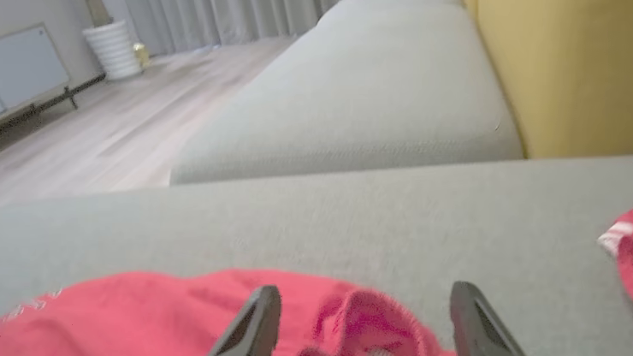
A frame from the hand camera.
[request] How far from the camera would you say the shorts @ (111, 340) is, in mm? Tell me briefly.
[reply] From where the picture was taken, the shorts @ (111, 340) is about 212 mm away.
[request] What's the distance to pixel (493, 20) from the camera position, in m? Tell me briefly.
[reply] From the lens, pixel (493, 20) is about 0.984 m away.
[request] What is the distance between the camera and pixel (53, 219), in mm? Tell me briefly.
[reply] Pixel (53, 219) has a depth from the camera of 510 mm.
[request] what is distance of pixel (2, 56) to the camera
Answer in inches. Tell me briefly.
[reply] Looking through the camera, pixel (2, 56) is about 96.7 in away.
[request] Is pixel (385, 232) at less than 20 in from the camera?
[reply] yes
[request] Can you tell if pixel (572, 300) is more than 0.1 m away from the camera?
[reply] yes
